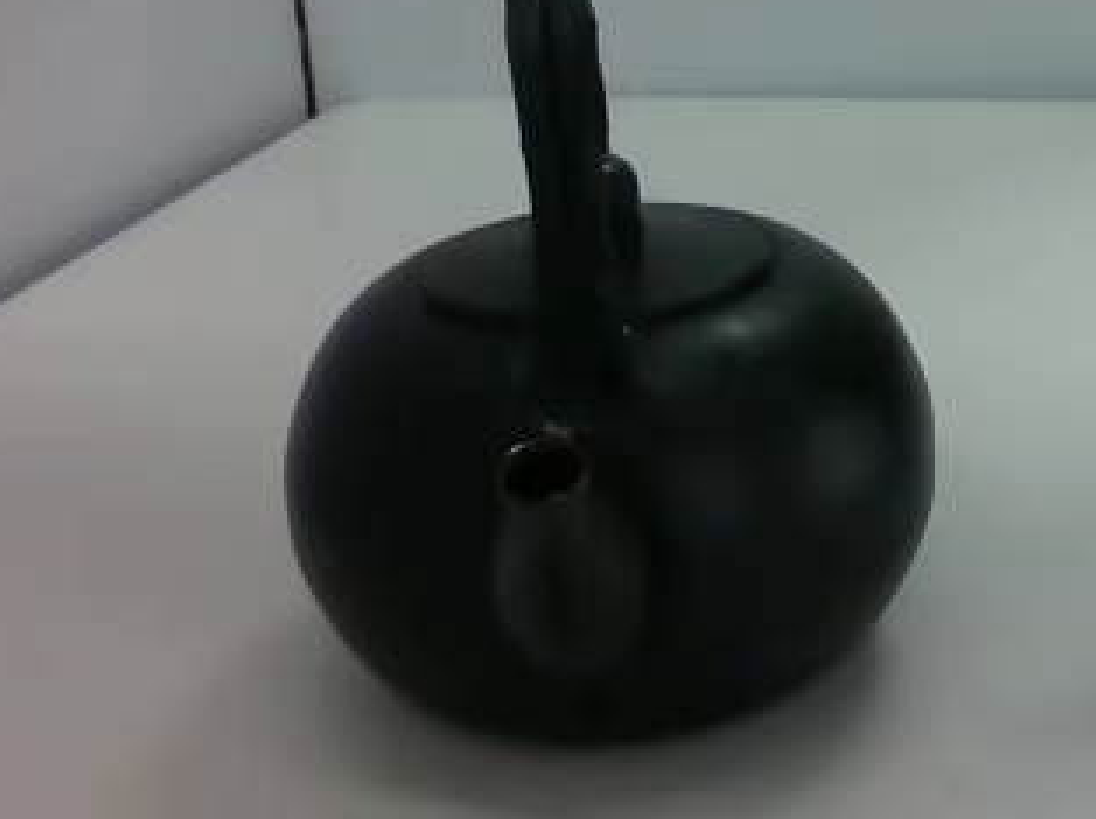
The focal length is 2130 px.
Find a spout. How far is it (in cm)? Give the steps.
Location: (572, 558)
Edges: (570, 439), (570, 673)
Apparent size = 673 − 439 = 234 px
Real size ≈ 4.1 cm
Distance from the camera = focal length × real size / apparent size = 2130 × 4.1 / 234 = 37.3 cm
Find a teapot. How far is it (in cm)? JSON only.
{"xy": [611, 449], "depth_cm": 36.8}
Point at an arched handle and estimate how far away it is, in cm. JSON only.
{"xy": [579, 187], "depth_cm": 40.0}
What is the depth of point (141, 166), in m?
0.813
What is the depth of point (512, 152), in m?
0.843
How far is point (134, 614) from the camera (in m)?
0.493
